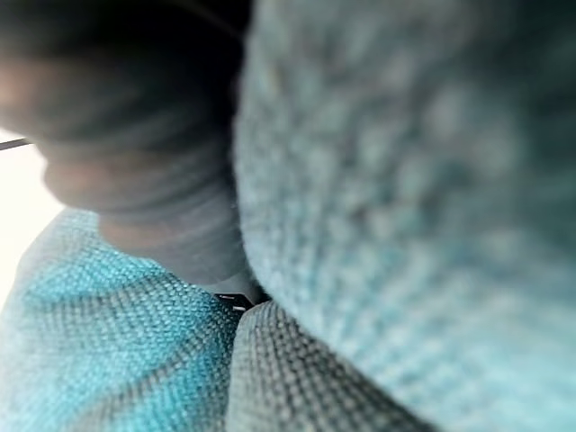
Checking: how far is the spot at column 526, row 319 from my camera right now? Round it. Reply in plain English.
The camera is separated from the spot at column 526, row 319 by 4 centimeters.
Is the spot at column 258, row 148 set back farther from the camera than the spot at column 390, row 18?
Yes.
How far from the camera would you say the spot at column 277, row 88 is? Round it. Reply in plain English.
The range from the camera to the spot at column 277, row 88 is 5 centimeters.
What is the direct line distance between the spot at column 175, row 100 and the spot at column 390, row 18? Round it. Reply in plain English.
The segment joining the spot at column 175, row 100 and the spot at column 390, row 18 has a length of 4 centimeters.
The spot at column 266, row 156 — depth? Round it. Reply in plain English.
The distance from the camera to the spot at column 266, row 156 is 6 centimeters.
